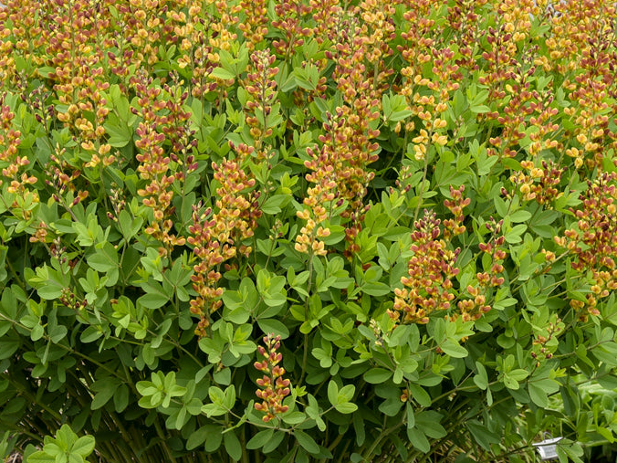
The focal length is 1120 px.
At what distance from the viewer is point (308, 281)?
2286mm

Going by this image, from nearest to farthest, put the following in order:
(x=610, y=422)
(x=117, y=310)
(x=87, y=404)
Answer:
(x=117, y=310), (x=87, y=404), (x=610, y=422)

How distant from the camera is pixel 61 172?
2323mm

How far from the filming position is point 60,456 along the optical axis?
2312 mm

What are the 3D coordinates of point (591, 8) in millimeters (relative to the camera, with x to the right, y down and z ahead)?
(702, -552, 2757)

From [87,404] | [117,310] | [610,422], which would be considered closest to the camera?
[117,310]

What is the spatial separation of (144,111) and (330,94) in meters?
0.57

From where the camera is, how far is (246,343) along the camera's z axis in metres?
2.19

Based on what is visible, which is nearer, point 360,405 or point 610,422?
point 360,405

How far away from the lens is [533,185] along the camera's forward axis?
2.50m

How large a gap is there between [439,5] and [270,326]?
1016 mm

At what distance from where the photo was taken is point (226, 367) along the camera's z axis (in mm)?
2284

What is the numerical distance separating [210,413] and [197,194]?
0.55 meters

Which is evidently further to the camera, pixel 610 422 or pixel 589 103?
pixel 610 422

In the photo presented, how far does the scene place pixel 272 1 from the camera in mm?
2747

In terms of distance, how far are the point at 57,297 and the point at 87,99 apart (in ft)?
1.48

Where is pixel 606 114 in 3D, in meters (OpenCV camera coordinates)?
(0.68, -0.27, 2.56)

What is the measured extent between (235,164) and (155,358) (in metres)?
0.43

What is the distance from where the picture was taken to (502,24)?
2.64 metres

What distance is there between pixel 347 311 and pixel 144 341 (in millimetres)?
432

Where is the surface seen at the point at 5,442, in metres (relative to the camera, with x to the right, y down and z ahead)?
(-0.71, 0.49, 2.62)

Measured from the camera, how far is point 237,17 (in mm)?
2585

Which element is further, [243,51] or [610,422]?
[610,422]
